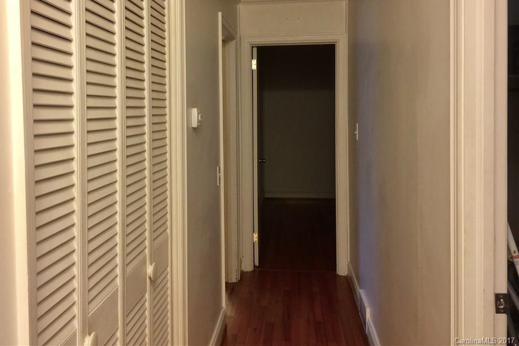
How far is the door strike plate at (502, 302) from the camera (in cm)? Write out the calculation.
Edges: (502, 293), (502, 314)
Actual size ≈ 5.8 cm
Size in pixels = 314 − 293 = 21 px
Focal length ≈ 480 px
Depth = focal length × actual size ÷ size in pixels = 480 × 5.8 ÷ 21 = 132.6 cm
